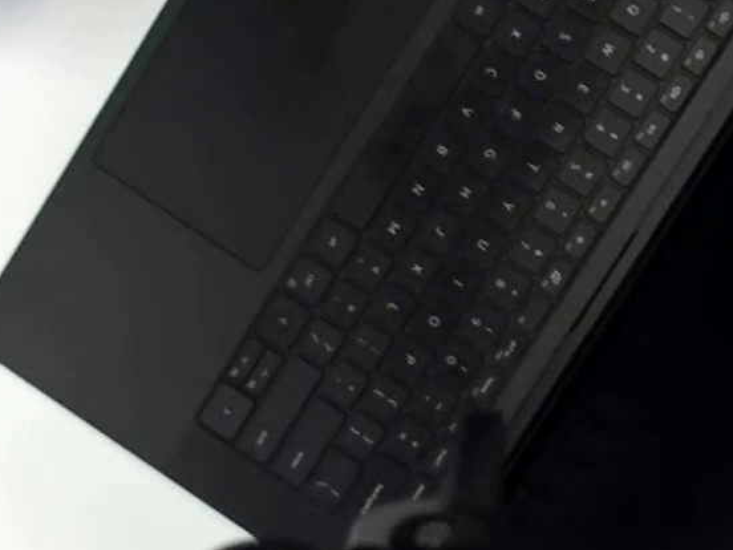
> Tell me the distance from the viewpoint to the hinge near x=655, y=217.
38.5 centimeters
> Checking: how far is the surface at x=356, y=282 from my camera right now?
41.7 centimeters
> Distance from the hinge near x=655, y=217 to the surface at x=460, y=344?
9.5 centimeters
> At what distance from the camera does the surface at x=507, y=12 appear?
40.9 centimeters
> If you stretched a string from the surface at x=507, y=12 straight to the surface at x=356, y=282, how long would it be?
12.8 centimeters
